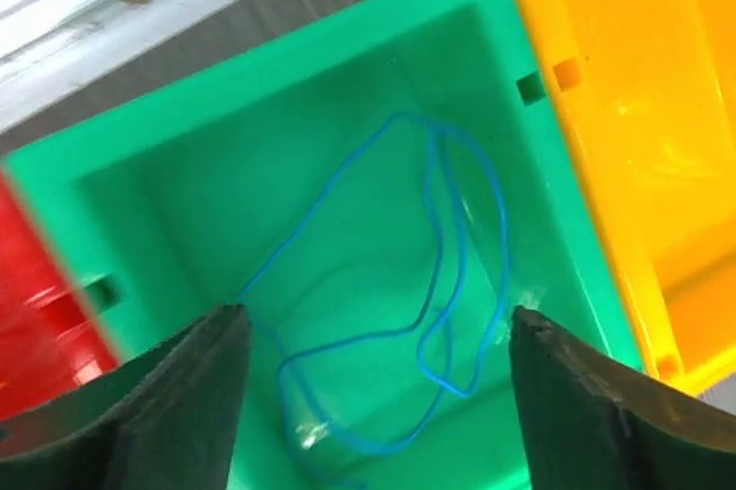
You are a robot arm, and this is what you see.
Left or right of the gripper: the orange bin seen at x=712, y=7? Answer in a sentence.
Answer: Aligning the TCP with the orange bin seen at x=712, y=7 requires a shift to the right.
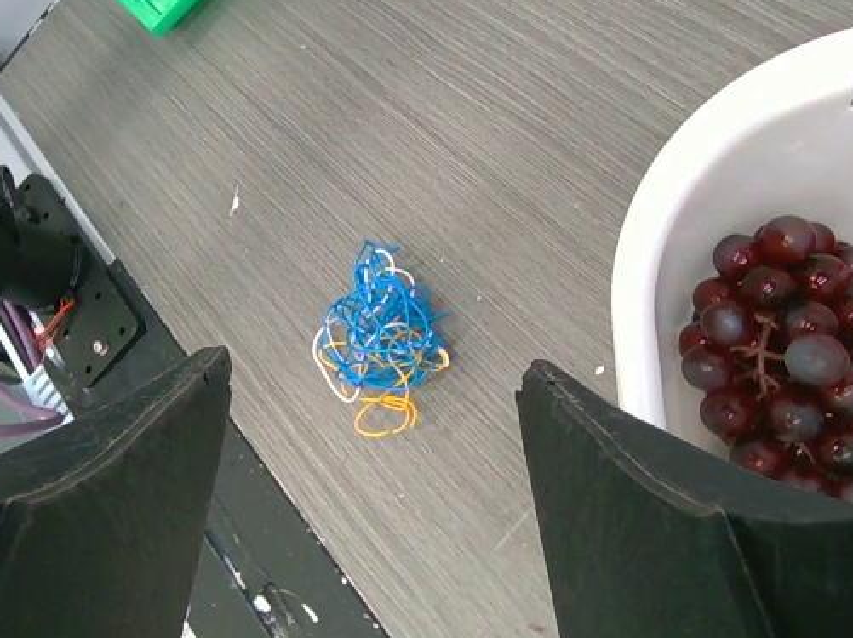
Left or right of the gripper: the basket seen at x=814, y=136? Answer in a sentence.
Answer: Aligning the TCP with the basket seen at x=814, y=136 requires a shift to the right.
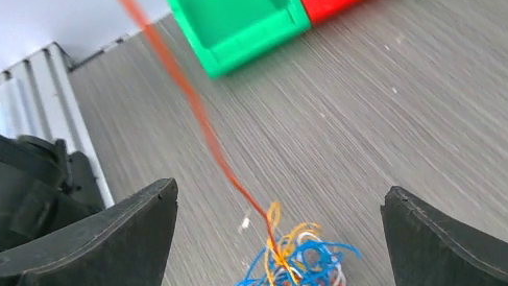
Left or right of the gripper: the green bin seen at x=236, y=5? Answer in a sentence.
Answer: Aligning the TCP with the green bin seen at x=236, y=5 requires a shift to the left.
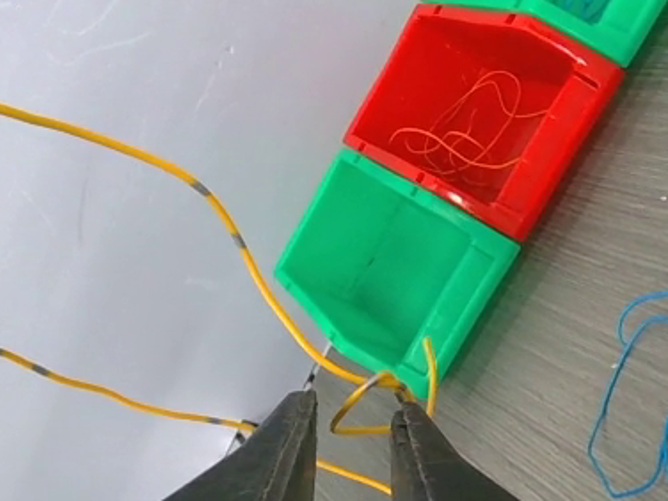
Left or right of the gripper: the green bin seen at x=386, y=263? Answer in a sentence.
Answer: Aligning the TCP with the green bin seen at x=386, y=263 requires a shift to the right.
